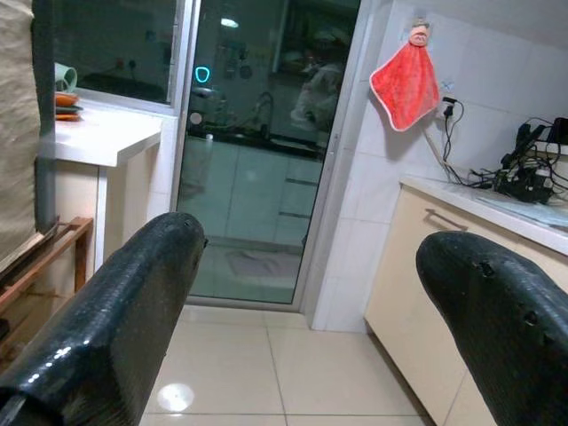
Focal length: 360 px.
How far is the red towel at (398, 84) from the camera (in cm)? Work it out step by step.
Actual size: about 19.9 cm
Endpoints: (377, 96), (432, 67)
Size in pixels = sqrt((432 - 377)^2 + (96 - 67)^2) = 62 px
Depth = focal length * actual size / size in pixels = 360 * 19.9 / 62 = 115.5 cm
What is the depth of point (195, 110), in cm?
129.1
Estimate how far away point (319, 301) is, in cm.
144.7
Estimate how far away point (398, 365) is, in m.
1.224
